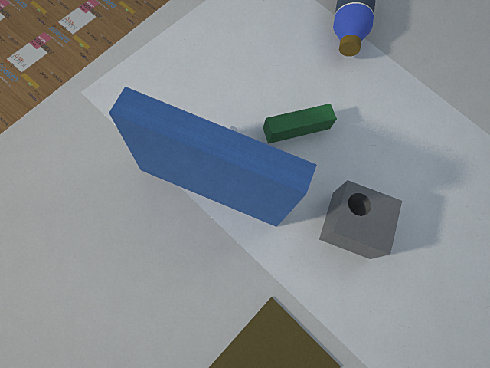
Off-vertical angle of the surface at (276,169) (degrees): 90
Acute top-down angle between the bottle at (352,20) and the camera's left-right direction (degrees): 78
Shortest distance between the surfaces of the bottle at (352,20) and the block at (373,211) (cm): 21.2
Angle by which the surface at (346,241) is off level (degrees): 89
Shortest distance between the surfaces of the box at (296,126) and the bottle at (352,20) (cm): 9.8
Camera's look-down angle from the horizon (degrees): 71
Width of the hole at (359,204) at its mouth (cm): 2.8
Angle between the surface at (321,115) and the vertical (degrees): 90
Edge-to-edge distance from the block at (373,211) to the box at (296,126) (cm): 8.9
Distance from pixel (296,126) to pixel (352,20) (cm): 18.4
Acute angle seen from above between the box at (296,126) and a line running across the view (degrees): 17
